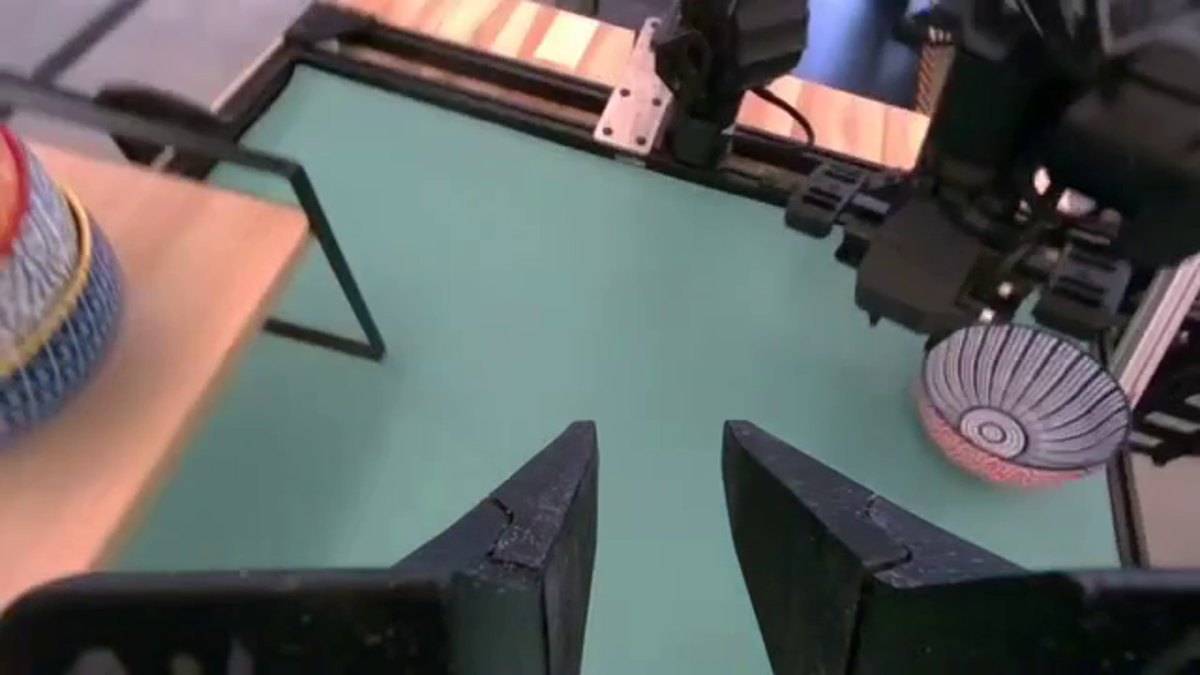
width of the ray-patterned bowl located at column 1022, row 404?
Around 0.141 m.

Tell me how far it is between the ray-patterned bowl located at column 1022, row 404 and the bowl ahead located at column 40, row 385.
Around 0.553 m.

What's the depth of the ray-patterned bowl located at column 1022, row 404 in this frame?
Around 0.438 m.

